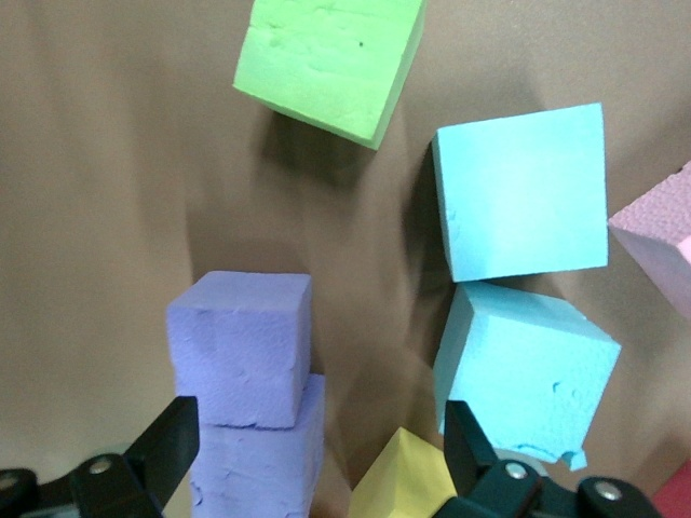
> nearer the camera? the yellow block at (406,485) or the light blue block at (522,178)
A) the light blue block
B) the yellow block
A) the light blue block
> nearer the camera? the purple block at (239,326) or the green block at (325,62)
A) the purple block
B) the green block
B) the green block
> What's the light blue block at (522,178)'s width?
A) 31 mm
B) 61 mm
B) 61 mm
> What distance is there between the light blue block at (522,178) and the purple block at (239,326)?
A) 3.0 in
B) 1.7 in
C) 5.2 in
C) 5.2 in
